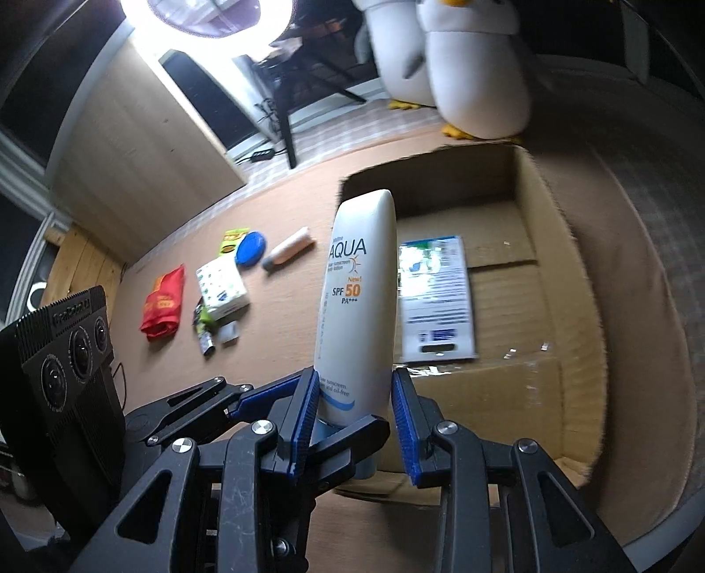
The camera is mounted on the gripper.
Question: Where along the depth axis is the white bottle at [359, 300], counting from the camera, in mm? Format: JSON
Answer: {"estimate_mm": 111}

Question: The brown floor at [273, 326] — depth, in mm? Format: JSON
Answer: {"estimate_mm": 281}

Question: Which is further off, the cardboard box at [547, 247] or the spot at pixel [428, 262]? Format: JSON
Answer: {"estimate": "spot at pixel [428, 262]"}

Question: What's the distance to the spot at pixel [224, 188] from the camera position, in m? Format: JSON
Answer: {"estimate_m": 0.456}

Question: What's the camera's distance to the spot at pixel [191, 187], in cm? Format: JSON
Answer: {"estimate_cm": 44.5}

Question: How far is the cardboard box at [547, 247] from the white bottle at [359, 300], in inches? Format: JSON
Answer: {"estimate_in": 6.3}

